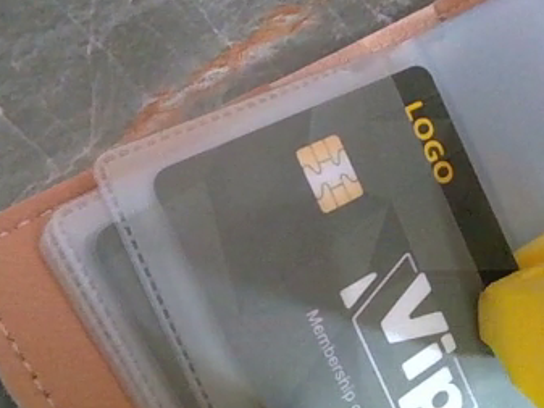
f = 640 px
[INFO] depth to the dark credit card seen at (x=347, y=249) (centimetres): 10.0
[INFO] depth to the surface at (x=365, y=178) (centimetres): 10.4
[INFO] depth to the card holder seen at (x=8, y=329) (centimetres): 9.1
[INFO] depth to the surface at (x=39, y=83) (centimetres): 10.3
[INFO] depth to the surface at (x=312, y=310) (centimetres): 9.7
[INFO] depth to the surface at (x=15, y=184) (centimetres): 9.8
